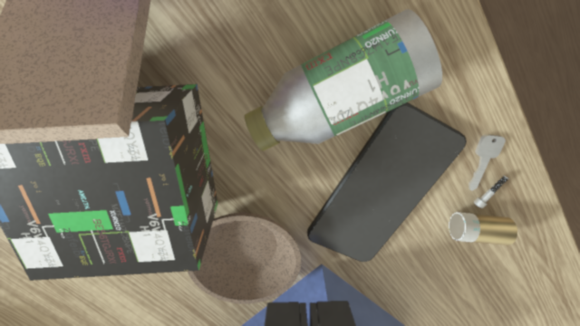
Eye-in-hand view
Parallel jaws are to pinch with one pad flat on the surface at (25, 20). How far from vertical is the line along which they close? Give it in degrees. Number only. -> 51
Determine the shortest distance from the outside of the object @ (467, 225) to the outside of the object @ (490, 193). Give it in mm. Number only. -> 6
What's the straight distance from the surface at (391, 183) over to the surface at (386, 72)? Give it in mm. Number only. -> 119
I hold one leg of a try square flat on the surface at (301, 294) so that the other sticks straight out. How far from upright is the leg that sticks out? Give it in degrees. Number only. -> 90
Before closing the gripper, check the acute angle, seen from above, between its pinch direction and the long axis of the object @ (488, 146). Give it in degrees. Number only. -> 82
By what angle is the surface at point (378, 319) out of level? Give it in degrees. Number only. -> 90
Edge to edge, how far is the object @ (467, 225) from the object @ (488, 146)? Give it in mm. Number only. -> 22
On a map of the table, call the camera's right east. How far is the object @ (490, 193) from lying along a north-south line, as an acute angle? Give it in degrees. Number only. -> 35
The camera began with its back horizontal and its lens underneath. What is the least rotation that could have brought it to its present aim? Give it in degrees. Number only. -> 27
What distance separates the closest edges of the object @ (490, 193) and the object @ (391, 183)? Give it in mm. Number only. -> 48
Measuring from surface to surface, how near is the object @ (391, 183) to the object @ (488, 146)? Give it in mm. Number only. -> 15
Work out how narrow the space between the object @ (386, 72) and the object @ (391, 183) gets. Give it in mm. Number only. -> 16
